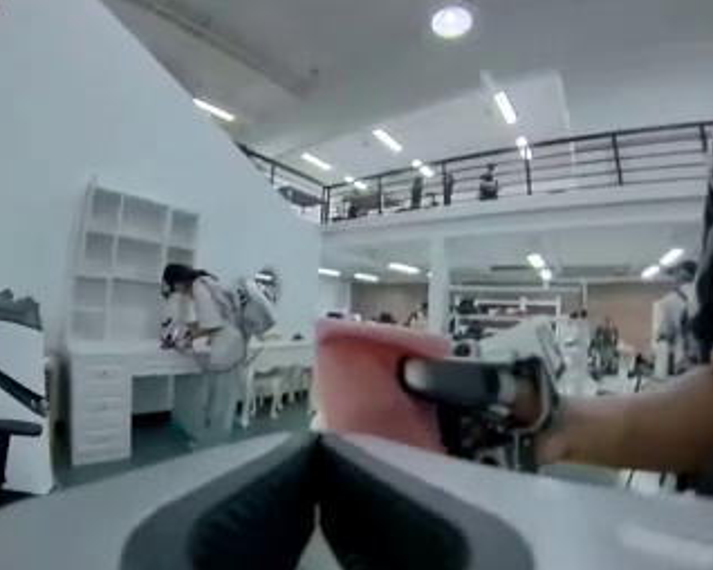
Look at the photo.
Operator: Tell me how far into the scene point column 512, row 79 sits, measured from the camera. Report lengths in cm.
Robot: approx. 476.0 centimetres
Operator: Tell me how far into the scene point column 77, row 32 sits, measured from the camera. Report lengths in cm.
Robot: approx. 186.2 centimetres
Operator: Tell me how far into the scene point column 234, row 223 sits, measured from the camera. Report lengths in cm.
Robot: approx. 330.7 centimetres
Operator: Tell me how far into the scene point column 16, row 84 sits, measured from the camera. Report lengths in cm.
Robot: approx. 156.1 centimetres
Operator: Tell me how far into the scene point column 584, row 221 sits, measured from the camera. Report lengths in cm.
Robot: approx. 414.4 centimetres
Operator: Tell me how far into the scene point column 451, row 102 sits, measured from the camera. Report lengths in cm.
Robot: approx. 521.5 centimetres
